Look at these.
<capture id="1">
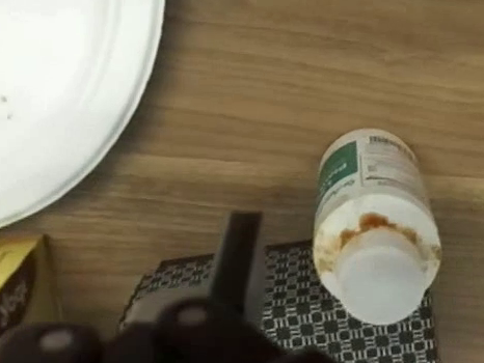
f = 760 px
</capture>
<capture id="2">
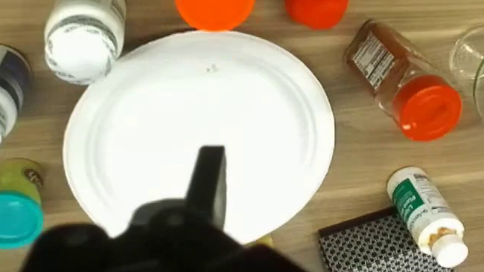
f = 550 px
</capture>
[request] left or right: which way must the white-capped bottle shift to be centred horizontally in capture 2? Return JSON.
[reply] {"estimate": "right"}
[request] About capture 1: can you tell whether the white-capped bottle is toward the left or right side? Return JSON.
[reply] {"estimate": "right"}
